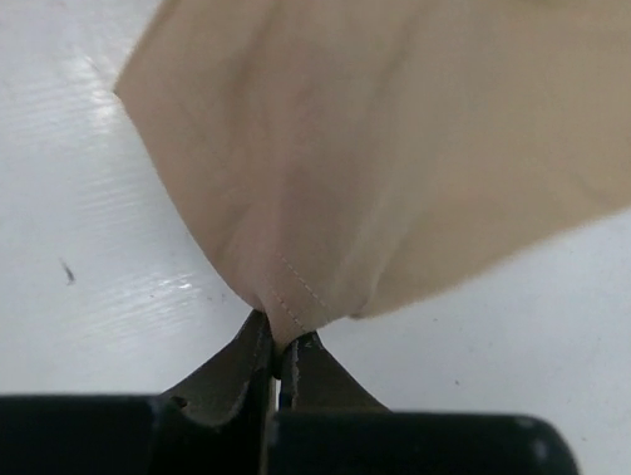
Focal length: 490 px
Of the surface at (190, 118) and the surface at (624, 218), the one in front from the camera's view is the surface at (190, 118).
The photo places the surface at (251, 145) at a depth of 9 in.
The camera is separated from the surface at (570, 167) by 11 in.
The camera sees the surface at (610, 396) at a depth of 14 in.
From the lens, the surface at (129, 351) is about 10 in away.
